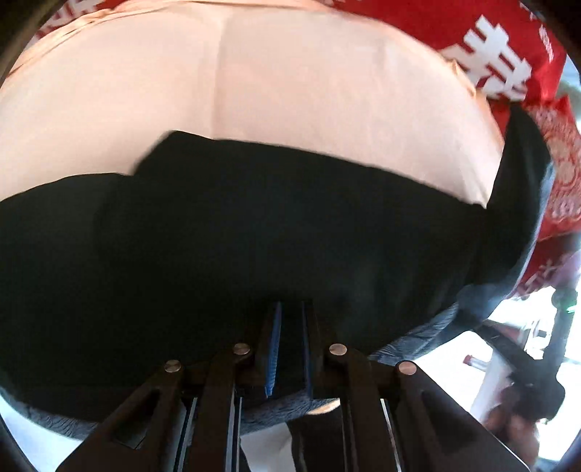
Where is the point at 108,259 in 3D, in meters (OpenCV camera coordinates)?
(-0.124, 0.008, 0.115)

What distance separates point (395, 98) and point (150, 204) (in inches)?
10.76

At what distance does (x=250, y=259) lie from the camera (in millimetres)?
138

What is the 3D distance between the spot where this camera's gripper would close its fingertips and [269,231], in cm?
5.0

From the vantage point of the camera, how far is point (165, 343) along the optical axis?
0.113 m

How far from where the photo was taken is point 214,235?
5.33 inches

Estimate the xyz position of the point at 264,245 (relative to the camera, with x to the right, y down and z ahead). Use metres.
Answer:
(-0.017, -0.001, 0.142)

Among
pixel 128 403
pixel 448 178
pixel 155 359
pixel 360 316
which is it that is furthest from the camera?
pixel 448 178

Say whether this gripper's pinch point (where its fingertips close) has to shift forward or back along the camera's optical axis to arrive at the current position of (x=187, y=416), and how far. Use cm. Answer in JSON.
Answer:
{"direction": "back", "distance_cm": 7.5}

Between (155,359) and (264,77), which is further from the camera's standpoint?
(264,77)

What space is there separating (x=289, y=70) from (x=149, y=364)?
0.862 ft

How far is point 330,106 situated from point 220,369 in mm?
210

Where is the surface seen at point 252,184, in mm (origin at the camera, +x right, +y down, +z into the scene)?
(-27, -44, 149)

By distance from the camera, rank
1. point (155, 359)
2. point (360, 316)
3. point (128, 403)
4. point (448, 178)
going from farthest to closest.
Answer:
point (448, 178) > point (360, 316) > point (155, 359) > point (128, 403)

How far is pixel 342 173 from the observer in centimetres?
17.2

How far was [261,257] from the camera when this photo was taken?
0.459ft

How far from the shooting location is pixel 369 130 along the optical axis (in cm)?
18.3

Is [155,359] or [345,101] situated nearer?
[155,359]

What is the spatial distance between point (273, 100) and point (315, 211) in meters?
0.103

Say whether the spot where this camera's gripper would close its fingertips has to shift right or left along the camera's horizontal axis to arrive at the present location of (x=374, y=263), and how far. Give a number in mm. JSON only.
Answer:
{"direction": "right", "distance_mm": 62}

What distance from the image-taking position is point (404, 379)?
6.0cm

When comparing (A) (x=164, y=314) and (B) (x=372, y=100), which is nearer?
(A) (x=164, y=314)

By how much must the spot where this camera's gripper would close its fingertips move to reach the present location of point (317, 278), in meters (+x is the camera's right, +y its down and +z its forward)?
(0.018, -0.015, 0.014)

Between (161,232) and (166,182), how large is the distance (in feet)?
0.123

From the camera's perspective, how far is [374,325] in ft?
0.484

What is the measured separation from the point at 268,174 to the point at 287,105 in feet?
0.227

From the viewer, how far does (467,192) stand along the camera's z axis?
25.7cm
